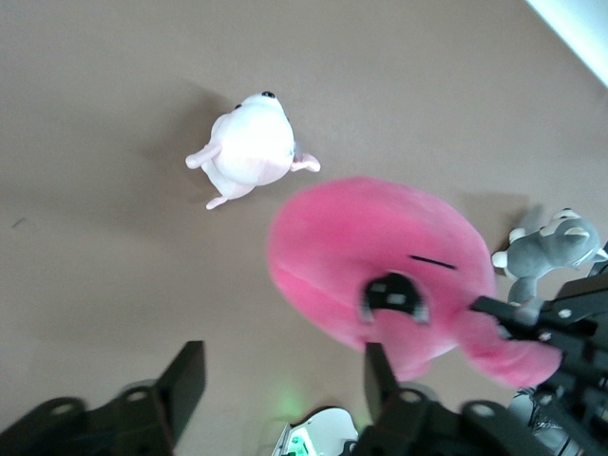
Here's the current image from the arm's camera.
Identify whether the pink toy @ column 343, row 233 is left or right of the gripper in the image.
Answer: Right.
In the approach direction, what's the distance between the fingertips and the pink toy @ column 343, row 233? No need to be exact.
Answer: 16 cm.
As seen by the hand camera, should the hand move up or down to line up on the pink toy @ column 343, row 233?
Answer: Up.
